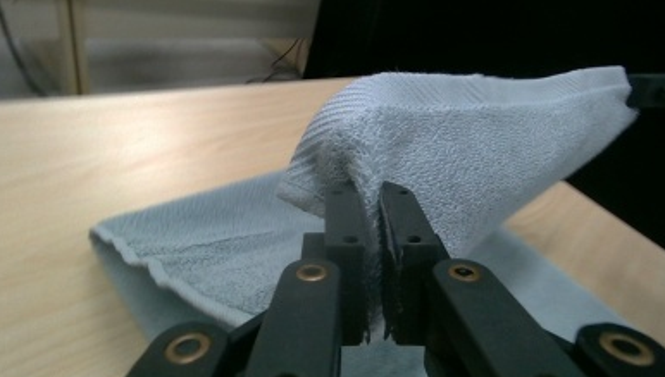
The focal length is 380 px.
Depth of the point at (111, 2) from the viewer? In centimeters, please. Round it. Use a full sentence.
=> Measured from the camera, the point at (111, 2) is 124 centimeters away.
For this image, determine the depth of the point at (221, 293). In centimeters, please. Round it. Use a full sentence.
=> Measured from the camera, the point at (221, 293) is 25 centimeters away.
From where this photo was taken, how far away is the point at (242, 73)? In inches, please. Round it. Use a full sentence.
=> From the lens, the point at (242, 73) is about 76 inches away.
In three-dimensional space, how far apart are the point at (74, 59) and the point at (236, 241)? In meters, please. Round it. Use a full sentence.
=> The point at (74, 59) and the point at (236, 241) are 1.35 meters apart.
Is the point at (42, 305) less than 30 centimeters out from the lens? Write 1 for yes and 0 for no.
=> 1
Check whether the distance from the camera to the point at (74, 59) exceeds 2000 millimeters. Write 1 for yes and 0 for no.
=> 0
